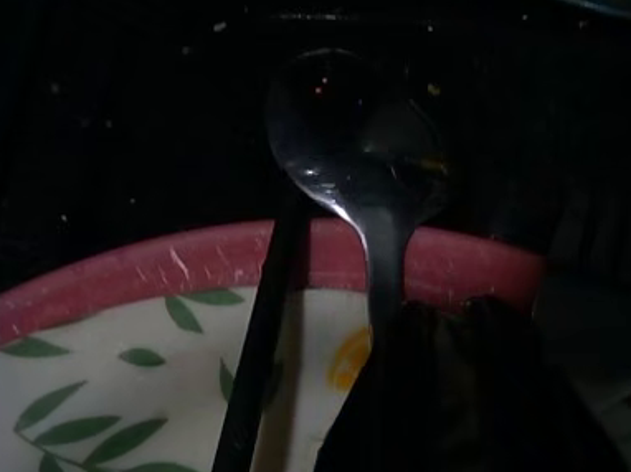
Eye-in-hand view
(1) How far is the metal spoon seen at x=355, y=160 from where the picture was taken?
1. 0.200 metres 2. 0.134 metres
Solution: 2. 0.134 metres
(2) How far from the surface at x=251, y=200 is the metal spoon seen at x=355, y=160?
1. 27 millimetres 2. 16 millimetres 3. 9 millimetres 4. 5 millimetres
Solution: 1. 27 millimetres
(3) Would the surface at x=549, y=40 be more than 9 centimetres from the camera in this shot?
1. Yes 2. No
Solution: 1. Yes
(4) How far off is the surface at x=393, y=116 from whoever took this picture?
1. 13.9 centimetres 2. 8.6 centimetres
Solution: 1. 13.9 centimetres
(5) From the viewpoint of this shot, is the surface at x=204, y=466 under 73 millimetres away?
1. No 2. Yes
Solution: 1. No
